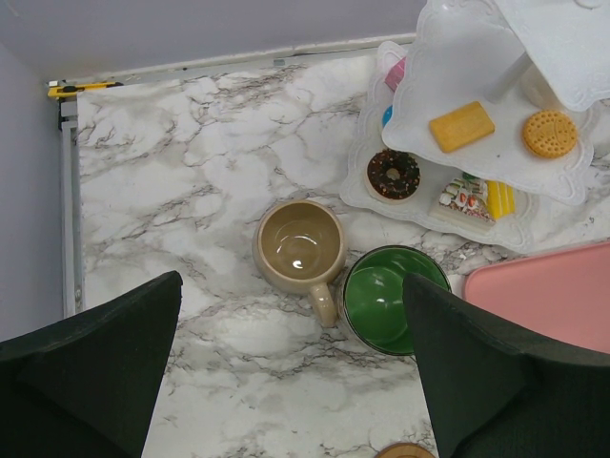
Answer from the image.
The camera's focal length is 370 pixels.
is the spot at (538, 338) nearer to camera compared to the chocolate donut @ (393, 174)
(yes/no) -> yes
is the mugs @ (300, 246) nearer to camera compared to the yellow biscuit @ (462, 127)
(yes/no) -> no
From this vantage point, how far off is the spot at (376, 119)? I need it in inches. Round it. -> Roughly 19 in from the viewpoint.
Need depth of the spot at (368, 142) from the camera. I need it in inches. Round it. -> That's 19 in.
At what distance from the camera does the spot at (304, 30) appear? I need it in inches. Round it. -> The spot at (304, 30) sits about 20 in away.
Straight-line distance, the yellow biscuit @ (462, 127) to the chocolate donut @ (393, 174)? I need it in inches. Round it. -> 5 in or so.
